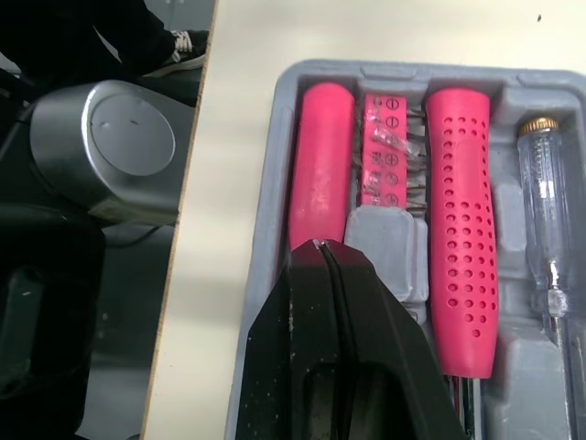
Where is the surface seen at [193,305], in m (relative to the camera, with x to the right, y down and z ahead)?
(-0.036, 0.029, 0.128)

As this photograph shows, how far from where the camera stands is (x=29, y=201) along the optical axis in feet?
0.755

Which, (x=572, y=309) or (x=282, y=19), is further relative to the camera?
(x=282, y=19)

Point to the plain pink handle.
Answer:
(320,156)

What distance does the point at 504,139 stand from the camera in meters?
0.129

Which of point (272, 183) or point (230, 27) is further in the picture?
point (230, 27)

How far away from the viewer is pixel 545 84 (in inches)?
4.69

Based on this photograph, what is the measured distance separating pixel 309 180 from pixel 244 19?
0.096 m

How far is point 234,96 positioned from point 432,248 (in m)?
0.100

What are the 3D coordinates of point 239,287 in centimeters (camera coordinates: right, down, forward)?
(-2.0, 2.3, 12.8)

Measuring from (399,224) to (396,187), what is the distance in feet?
0.051

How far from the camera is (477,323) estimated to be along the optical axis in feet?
0.341

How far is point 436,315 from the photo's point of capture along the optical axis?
0.110 metres

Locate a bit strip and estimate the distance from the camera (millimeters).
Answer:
[382,151], 125 millimeters

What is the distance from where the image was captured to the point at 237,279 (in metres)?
0.129

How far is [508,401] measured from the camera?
10.1 cm

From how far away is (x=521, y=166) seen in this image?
12.3 cm

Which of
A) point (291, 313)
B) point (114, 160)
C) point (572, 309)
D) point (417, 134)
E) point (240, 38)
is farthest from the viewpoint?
point (114, 160)
